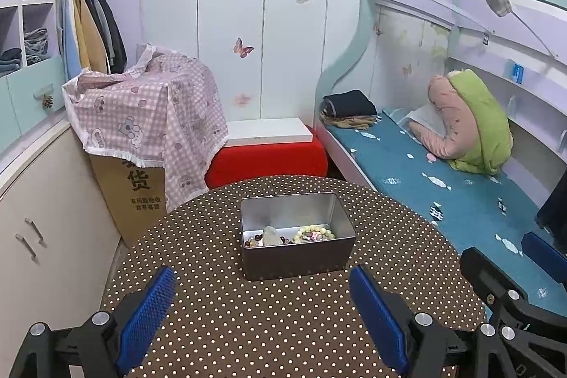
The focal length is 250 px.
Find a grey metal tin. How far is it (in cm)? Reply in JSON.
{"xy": [297, 254], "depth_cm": 30.3}
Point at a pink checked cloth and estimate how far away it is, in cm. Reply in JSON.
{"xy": [142, 118], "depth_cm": 81.1}
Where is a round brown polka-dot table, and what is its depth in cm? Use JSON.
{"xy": [263, 356], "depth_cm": 24.5}
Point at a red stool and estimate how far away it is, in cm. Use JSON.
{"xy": [267, 159], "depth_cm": 146.4}
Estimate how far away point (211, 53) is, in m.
1.356
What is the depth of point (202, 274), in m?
0.335
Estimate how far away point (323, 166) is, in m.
1.566
